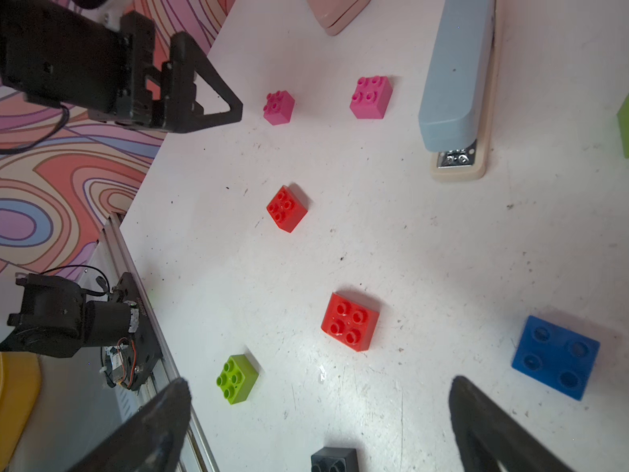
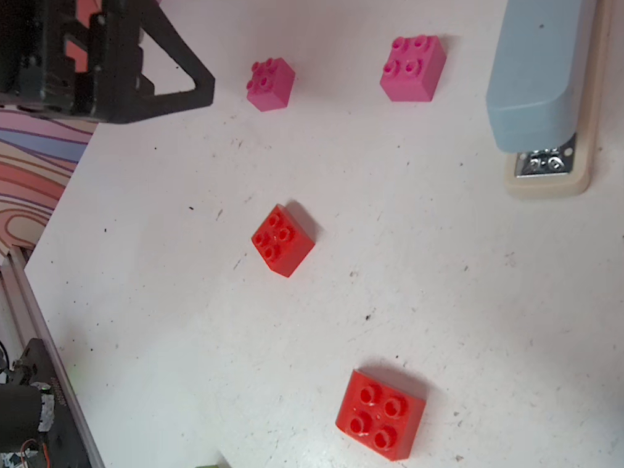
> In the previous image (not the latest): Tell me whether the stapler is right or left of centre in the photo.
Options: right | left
right
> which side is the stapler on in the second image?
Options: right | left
right
